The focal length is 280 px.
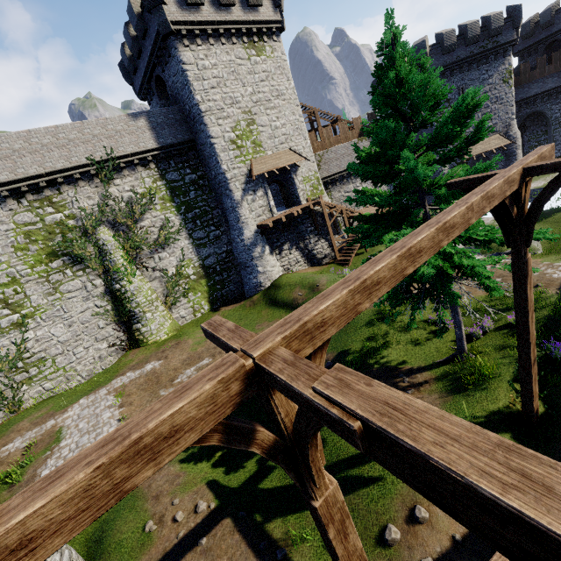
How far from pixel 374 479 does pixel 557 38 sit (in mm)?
53841

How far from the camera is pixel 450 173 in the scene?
31.0ft

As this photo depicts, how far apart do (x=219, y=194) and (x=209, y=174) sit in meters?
1.75

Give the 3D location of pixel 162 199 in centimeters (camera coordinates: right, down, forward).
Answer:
(-942, -648, 2241)

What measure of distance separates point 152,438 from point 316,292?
724 inches

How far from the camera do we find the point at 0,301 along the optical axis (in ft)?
57.9

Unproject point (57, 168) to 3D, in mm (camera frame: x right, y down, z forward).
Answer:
(-14490, -7259, 18219)

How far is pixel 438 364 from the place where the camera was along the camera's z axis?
10898 millimetres

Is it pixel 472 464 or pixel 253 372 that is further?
pixel 253 372

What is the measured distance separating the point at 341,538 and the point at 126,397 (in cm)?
1663

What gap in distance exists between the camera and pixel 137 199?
21.0 metres

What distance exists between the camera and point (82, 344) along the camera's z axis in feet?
66.5

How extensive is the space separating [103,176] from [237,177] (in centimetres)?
947

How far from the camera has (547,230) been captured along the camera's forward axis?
7602 millimetres

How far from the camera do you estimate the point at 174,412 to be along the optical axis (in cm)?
196

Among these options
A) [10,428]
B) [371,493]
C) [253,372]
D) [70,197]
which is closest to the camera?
[253,372]

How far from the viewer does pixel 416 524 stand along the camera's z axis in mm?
6160

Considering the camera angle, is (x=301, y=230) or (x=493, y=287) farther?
(x=301, y=230)

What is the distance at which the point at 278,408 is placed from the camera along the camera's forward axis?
248 cm

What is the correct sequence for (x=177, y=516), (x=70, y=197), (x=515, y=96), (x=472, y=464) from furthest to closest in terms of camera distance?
(x=515, y=96) > (x=70, y=197) > (x=177, y=516) > (x=472, y=464)

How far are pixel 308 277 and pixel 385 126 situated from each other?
16.0 metres

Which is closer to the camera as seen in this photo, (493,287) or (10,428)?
(493,287)

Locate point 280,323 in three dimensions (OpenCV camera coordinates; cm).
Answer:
(0, 40, 260)
